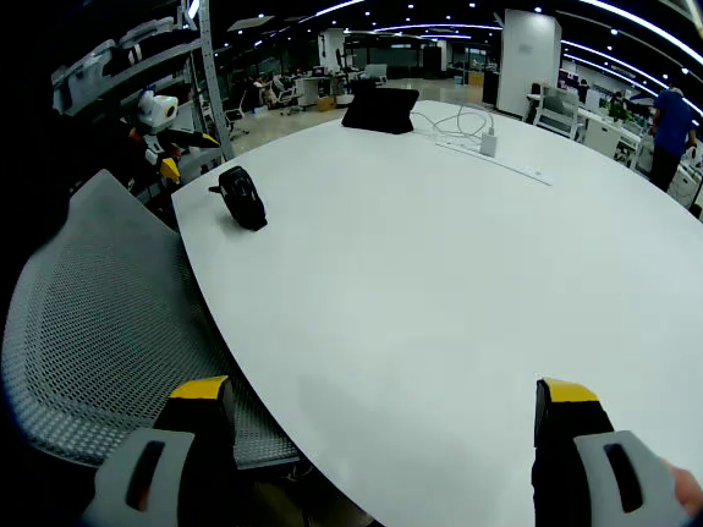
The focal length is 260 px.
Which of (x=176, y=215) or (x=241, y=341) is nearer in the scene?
(x=241, y=341)

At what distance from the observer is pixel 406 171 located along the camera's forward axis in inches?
18.07

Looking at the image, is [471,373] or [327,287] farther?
[327,287]

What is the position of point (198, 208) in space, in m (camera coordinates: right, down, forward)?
(-0.323, -0.113, 0.470)

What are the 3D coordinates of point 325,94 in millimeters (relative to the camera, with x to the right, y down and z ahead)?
(-571, -3245, 4256)

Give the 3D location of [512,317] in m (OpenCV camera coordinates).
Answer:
(0.160, 0.055, 0.220)

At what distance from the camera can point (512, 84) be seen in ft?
12.300

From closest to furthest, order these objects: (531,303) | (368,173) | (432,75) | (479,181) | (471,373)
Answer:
(471,373), (531,303), (479,181), (368,173), (432,75)

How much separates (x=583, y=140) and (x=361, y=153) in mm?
3030

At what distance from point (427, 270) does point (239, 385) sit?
0.764 feet

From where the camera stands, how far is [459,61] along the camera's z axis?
4.591 metres

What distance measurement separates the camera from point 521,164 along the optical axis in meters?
0.469

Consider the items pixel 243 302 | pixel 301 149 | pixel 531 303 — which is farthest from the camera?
pixel 301 149

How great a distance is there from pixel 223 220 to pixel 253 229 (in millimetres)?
88

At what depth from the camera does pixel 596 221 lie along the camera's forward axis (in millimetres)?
307

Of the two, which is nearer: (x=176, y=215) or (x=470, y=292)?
(x=470, y=292)

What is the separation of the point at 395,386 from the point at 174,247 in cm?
40.5

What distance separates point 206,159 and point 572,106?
10.346 feet

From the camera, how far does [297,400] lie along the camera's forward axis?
0.638 ft

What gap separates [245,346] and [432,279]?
8.18 inches

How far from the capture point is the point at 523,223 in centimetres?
32.1

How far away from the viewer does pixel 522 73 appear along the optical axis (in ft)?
11.260

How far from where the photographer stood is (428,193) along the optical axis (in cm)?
39.6
